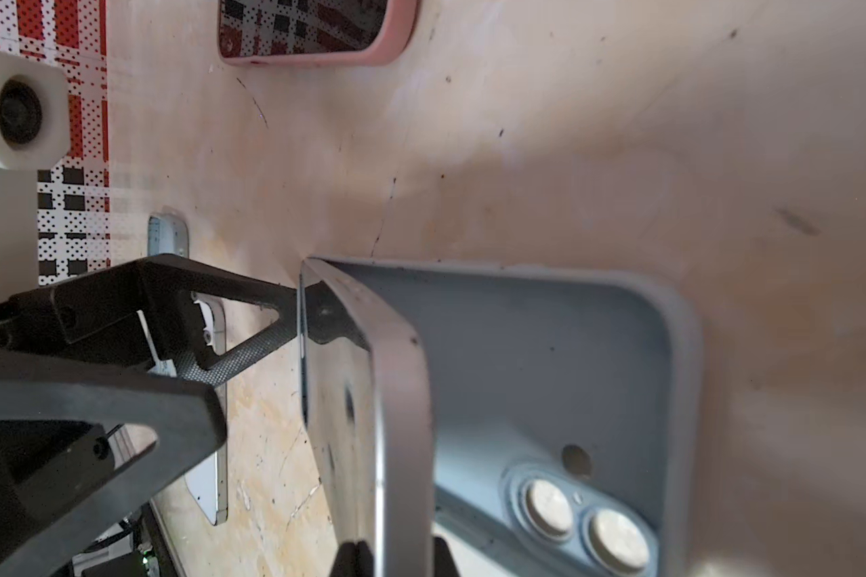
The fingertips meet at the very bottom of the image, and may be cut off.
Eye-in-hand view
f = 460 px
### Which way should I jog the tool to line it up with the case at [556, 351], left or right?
Right.

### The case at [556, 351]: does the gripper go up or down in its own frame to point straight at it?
Up.

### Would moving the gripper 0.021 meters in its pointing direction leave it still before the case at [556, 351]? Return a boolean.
True

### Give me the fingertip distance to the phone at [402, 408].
4.9 centimeters.

